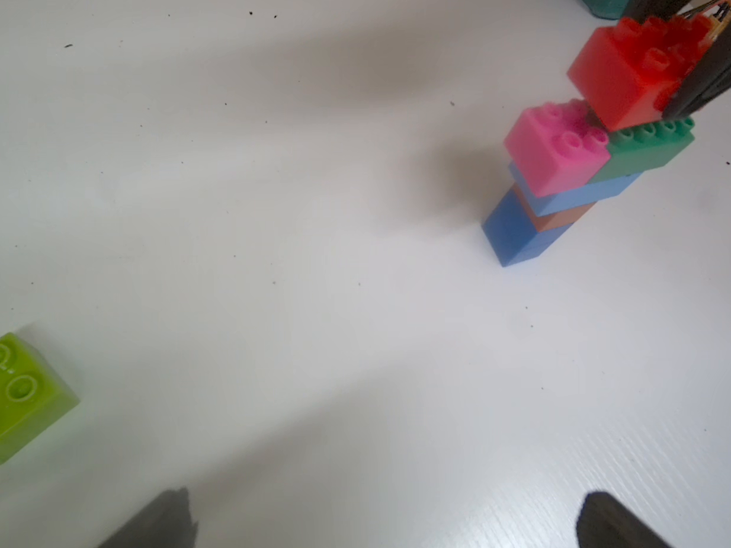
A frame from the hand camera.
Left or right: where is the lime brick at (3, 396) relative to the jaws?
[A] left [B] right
A
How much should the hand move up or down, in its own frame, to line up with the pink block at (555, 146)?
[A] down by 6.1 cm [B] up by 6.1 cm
B
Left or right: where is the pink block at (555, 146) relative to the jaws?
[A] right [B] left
A
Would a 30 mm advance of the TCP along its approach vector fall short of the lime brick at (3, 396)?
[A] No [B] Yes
B
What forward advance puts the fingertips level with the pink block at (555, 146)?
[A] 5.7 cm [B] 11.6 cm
B
